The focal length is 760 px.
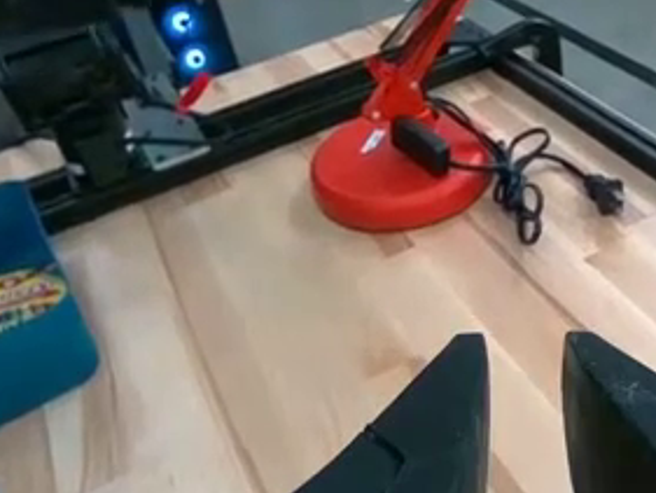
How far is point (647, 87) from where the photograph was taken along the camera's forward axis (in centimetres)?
226.5

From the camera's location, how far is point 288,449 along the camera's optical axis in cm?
44.2

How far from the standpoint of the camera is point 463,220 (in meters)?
0.563

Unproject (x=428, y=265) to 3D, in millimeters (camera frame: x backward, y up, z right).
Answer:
(-535, -13, 72)

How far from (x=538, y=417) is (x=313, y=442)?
0.128 metres

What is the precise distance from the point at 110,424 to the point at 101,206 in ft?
0.794

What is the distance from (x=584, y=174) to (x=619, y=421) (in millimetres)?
506

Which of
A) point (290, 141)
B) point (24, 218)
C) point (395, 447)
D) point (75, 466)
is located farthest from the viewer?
point (290, 141)

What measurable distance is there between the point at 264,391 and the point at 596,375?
15.97 inches

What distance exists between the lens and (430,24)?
1.867 ft

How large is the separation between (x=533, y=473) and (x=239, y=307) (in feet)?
0.799

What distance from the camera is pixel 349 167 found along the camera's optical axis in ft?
1.994

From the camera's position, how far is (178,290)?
0.579 metres

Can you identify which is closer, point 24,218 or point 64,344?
point 64,344

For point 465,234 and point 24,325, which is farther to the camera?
point 465,234

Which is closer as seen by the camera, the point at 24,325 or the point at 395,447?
the point at 395,447

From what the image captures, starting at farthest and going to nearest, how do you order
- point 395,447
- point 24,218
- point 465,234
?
point 24,218
point 465,234
point 395,447

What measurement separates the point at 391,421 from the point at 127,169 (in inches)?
24.97

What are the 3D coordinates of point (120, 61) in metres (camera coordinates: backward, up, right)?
(-0.635, 0.145, -0.159)

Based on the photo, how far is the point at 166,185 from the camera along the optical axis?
0.691m

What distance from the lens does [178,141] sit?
0.695 meters

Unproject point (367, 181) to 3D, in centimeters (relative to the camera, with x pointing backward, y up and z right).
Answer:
(-58.8, 5.0, 3.2)

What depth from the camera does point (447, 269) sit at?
52.6cm
